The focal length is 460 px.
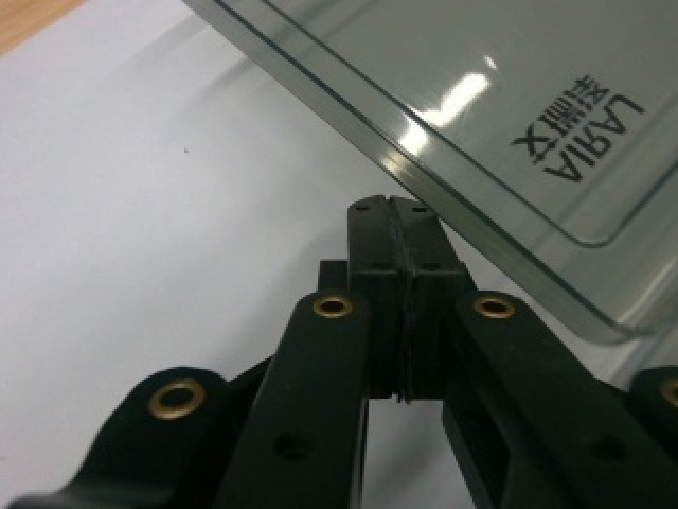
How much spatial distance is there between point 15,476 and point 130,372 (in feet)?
0.100

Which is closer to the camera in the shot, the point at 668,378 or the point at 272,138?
the point at 668,378

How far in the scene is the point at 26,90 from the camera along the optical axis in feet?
0.480

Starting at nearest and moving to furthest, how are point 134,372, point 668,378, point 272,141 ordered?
point 668,378
point 134,372
point 272,141

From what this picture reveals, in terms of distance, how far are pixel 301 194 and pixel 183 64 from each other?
0.204ft

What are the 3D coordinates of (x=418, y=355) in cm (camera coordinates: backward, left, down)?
(-8.5, -1.5, 1.9)

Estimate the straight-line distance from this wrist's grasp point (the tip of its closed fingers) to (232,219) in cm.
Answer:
4.4

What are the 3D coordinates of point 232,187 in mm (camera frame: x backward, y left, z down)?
(-125, 29, -18)

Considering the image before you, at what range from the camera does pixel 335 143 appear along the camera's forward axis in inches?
4.86

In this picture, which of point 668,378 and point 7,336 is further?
point 7,336

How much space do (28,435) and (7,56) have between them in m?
0.122

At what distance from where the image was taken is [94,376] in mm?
108

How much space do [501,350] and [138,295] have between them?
88mm

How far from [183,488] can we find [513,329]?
0.165ft

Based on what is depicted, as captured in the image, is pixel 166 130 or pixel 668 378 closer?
pixel 668 378

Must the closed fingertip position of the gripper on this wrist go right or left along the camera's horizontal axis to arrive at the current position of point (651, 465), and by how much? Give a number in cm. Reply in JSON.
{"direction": "right", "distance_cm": 1.9}

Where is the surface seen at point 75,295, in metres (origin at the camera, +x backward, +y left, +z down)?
(-0.117, 0.066, 0.010)

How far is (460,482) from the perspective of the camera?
0.092 meters

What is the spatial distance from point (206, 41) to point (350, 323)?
11.7cm

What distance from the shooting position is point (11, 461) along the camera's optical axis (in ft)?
0.336

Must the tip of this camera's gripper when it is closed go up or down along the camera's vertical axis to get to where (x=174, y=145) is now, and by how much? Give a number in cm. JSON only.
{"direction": "up", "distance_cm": 3.3}

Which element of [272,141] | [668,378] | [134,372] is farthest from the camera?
[272,141]

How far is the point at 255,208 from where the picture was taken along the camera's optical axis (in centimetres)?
12.2

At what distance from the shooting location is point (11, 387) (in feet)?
0.358

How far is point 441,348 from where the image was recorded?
8.5cm

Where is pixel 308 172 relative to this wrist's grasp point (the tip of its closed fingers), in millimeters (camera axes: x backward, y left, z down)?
(-14, 22, -24)

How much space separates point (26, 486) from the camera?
0.100 meters
